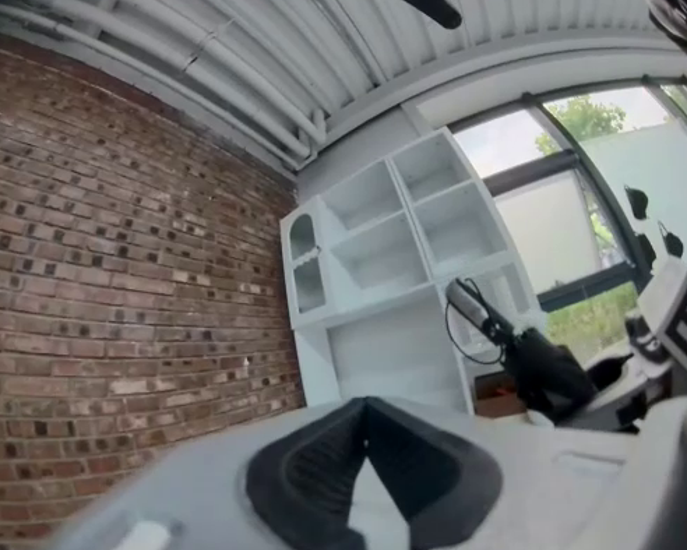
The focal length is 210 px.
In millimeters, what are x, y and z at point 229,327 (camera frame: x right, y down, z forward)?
(-481, 213, 813)

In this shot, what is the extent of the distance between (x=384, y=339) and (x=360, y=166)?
1.108 m

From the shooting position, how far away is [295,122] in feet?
3.721

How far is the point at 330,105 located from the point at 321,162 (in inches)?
17.73

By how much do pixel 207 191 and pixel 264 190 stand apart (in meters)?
0.427

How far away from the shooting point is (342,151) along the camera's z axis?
1.456 meters

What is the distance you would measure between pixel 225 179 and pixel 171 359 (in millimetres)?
938

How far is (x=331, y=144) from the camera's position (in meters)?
1.532

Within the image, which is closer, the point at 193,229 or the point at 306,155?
the point at 193,229

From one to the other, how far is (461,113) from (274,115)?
4.402 feet

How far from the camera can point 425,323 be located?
35.16 inches

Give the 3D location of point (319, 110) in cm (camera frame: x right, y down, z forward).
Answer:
(-19.5, -123.9, 138.5)

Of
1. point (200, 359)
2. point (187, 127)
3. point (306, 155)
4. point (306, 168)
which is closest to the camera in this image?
point (200, 359)

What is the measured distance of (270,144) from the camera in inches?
48.72

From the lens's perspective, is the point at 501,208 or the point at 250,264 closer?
the point at 250,264

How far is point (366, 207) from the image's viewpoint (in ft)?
3.741

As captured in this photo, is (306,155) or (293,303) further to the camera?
(306,155)

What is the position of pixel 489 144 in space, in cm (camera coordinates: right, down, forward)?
(102.1, -96.2, 119.5)

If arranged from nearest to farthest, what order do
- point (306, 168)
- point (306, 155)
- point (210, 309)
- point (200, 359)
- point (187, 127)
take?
point (200, 359) < point (210, 309) < point (187, 127) < point (306, 155) < point (306, 168)

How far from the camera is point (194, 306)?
72.1 centimetres

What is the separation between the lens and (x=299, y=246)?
1.065m

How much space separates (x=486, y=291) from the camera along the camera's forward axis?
0.797 m

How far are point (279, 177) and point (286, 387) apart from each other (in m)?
1.400
